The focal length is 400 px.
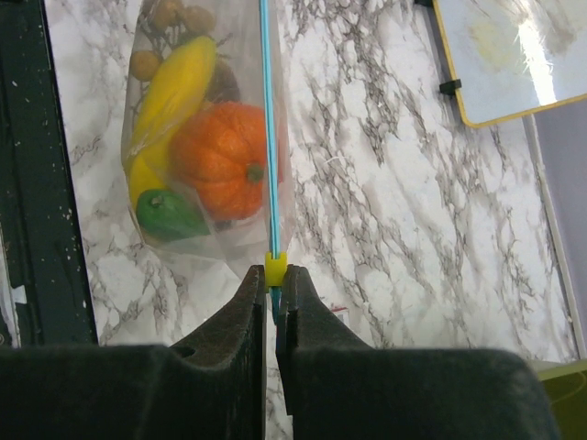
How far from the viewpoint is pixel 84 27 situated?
1.360 feet

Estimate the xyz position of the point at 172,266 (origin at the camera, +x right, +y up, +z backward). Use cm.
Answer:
(-12.6, -4.9, -41.7)

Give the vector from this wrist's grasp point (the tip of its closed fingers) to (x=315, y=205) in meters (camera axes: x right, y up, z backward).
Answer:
(0.032, 0.037, -0.344)

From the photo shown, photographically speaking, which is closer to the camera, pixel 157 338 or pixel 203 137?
pixel 203 137

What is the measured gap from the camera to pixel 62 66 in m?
0.40

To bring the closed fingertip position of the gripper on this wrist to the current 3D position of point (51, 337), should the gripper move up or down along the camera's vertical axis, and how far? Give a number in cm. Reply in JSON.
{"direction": "down", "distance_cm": 8.9}

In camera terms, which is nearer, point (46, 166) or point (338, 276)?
point (46, 166)

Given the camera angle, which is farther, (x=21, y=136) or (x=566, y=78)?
(x=566, y=78)

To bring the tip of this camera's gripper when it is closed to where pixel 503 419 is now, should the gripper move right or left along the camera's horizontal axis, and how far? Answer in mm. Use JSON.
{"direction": "right", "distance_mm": 21}

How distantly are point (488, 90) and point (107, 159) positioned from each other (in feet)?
1.69

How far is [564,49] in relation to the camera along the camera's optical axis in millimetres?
537

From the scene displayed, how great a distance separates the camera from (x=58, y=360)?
3.3 cm

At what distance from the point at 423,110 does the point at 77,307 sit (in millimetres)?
513

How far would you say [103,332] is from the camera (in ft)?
1.26

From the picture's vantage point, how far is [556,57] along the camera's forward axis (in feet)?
1.77

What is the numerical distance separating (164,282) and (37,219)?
13.2cm

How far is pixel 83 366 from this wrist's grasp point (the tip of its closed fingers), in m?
0.12

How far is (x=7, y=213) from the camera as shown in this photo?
0.37 metres

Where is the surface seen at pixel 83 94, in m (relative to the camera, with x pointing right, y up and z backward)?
(-0.214, 0.127, -0.405)

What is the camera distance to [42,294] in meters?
0.37

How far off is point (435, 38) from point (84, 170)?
1.766 ft

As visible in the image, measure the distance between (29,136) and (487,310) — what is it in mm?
617

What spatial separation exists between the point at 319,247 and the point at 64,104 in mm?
313

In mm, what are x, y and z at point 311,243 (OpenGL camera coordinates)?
(22, -29, -484)

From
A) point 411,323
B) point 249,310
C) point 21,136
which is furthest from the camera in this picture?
point 411,323

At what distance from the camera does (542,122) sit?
689 millimetres

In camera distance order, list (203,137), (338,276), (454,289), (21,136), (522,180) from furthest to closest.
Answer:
1. (522,180)
2. (454,289)
3. (338,276)
4. (21,136)
5. (203,137)
